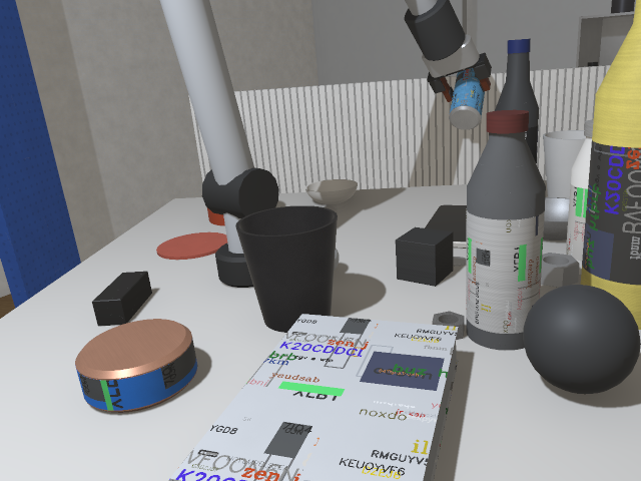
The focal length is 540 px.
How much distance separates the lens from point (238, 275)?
580 mm

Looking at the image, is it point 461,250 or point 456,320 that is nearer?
point 456,320

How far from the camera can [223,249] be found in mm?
608

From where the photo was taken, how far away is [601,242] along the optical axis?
432 millimetres

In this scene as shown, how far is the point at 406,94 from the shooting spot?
107.1 centimetres

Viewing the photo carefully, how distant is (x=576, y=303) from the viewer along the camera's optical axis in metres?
0.34

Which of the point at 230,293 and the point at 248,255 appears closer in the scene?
the point at 248,255

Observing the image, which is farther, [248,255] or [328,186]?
[328,186]

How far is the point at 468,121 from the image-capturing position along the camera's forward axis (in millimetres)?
896

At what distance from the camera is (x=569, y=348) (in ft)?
1.09

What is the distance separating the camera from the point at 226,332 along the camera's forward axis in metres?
0.50

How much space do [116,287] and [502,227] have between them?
0.38 meters

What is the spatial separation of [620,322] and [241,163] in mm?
373

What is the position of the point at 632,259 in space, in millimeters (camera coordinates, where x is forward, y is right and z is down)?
(417, 247, 15)

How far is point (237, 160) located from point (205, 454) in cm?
32.1

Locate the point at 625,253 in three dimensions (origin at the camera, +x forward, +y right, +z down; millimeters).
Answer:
(419, 242, 10)

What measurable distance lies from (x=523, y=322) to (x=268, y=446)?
22.5 centimetres
